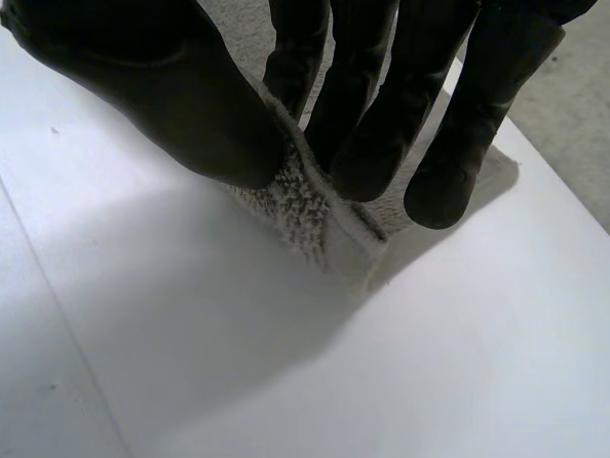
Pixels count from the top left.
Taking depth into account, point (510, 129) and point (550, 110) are 5.5 centimetres apart.
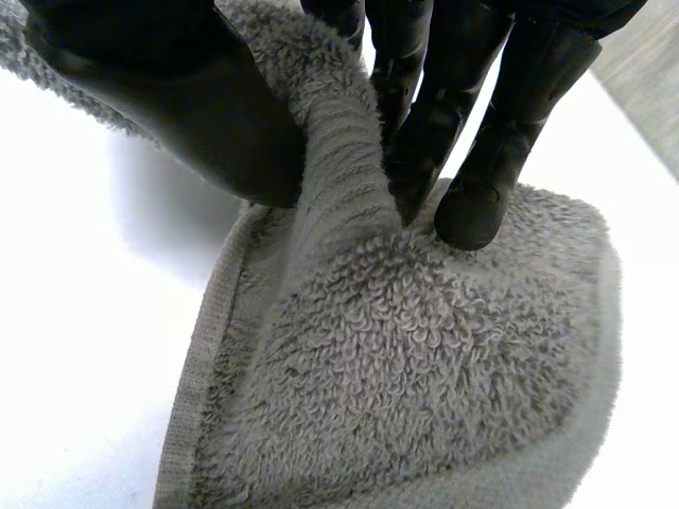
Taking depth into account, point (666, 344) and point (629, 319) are 4.2 centimetres apart.
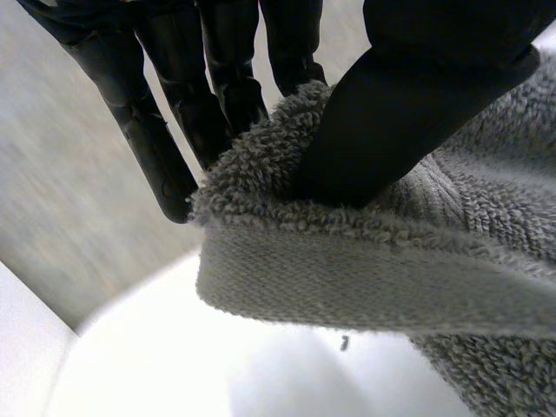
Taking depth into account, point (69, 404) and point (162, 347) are 13.1 centimetres apart.
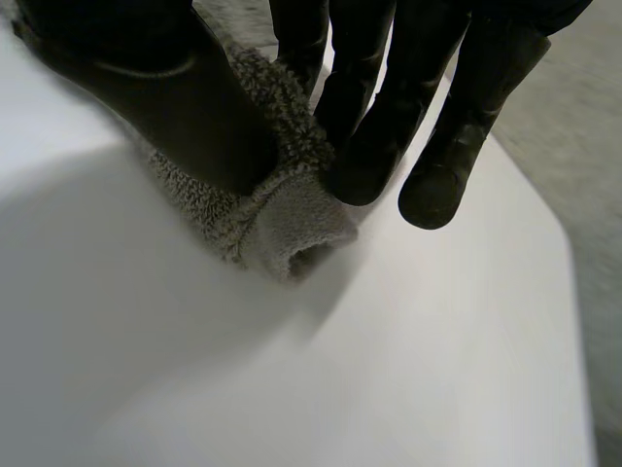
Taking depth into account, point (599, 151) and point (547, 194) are 8.6 centimetres apart.
